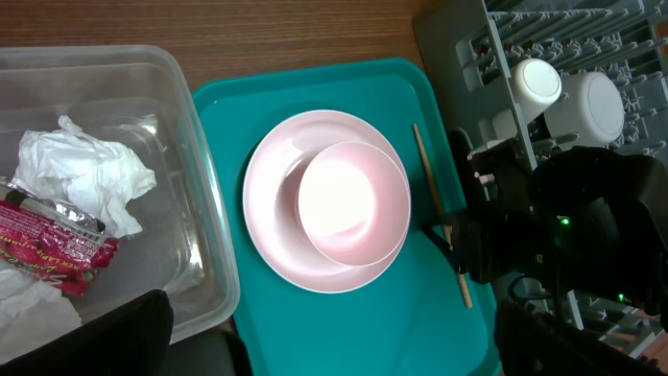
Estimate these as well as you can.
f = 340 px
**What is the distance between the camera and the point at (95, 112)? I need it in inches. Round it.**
11 inches

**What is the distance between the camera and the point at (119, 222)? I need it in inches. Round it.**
10 inches

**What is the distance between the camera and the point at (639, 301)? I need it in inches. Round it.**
9 inches

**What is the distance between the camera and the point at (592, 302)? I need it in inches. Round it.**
17 inches

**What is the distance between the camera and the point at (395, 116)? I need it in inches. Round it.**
16 inches

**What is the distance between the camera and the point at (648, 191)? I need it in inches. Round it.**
8 inches

